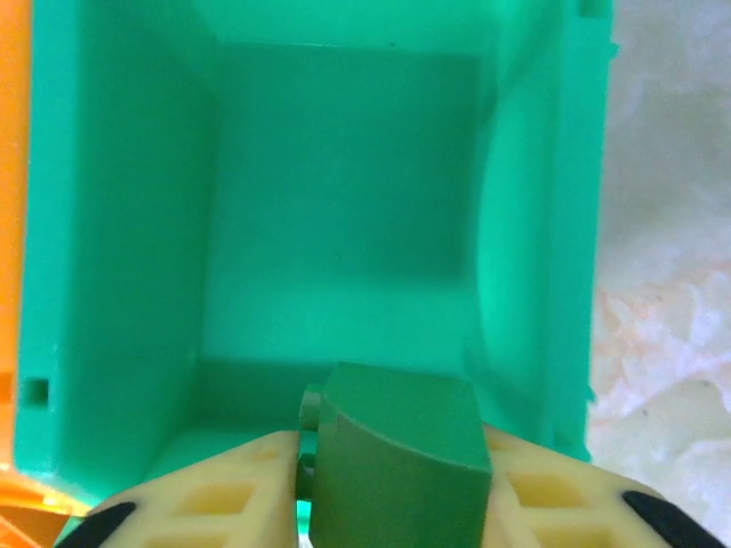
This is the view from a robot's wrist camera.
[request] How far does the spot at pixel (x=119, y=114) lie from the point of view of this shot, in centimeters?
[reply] Around 10.6 centimeters.
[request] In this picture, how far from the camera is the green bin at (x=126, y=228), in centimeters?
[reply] Somewhere near 11.2 centimeters.
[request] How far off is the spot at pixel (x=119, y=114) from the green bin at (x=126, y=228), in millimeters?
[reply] Somewhere around 28 millimeters.
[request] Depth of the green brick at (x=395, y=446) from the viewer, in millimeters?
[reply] I'd estimate 67 millimeters.
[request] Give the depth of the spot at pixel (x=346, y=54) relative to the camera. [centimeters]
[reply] Estimated at 16.5 centimeters.
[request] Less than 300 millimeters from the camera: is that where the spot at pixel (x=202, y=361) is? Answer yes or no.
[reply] yes
